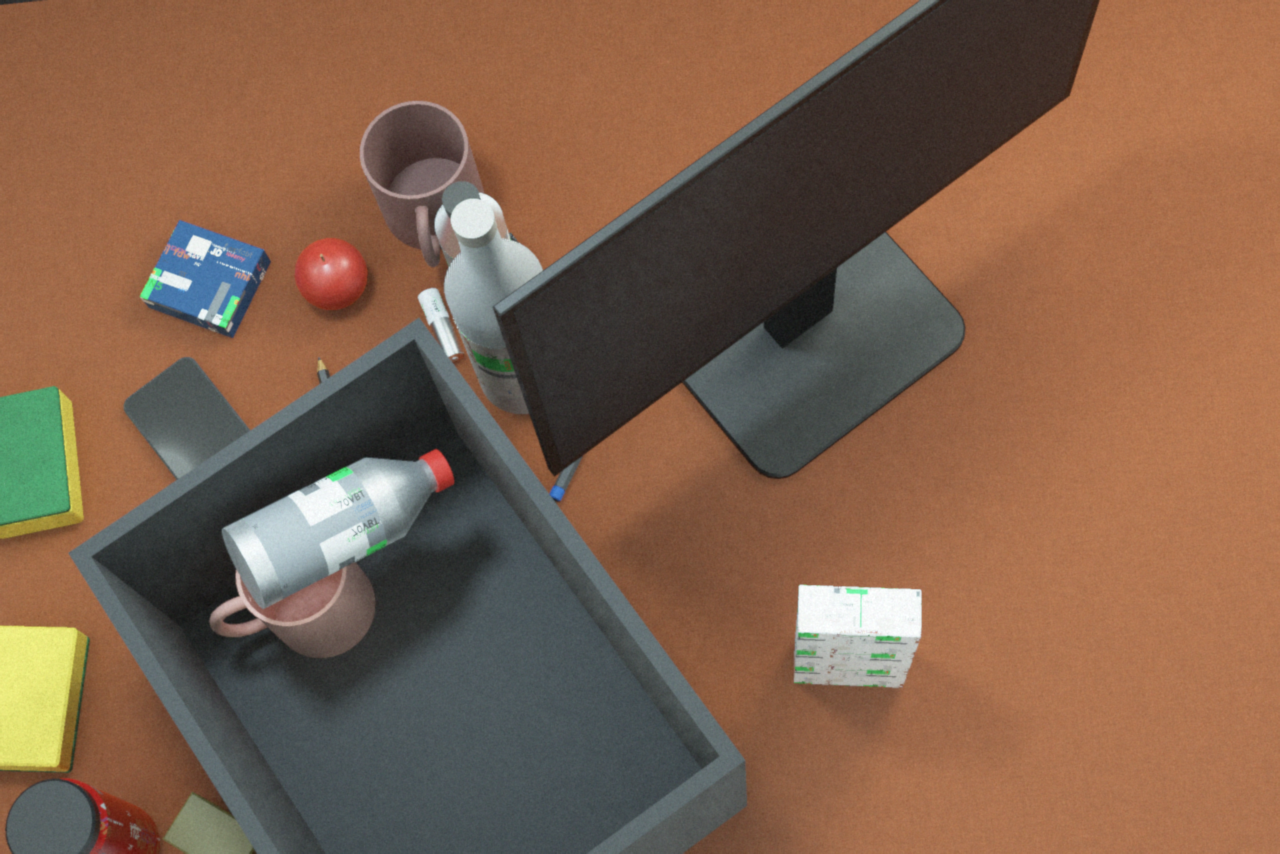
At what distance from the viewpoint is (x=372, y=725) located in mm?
1501

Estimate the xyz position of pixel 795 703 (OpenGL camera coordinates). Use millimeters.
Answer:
(123, -219, -1489)

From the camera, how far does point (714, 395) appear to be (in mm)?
1568

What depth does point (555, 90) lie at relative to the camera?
5.521ft

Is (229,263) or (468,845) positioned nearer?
(468,845)

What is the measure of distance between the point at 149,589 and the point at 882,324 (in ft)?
2.072

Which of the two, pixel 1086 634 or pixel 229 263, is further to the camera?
pixel 229 263

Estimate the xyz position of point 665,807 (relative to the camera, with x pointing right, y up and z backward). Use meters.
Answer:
(0.017, -0.253, -1.251)

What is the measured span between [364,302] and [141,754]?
0.420 meters

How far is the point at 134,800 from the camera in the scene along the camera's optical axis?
1495 mm

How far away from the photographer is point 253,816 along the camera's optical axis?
1265 millimetres

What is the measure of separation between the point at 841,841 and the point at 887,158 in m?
0.523

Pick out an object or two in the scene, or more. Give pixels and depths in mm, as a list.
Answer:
- battery (441, 324): 1595 mm
- monitor (790, 244): 1357 mm

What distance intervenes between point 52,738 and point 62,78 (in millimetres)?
614

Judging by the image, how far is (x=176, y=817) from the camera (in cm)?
143.2

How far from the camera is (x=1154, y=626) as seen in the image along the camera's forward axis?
1492mm

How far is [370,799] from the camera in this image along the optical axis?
4.860 ft

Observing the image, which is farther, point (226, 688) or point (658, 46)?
point (658, 46)
